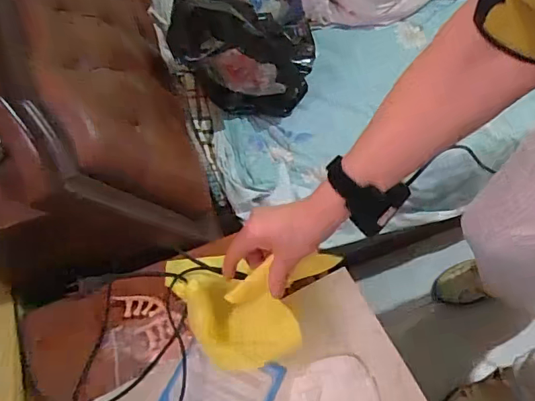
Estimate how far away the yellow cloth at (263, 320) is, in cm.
56.4
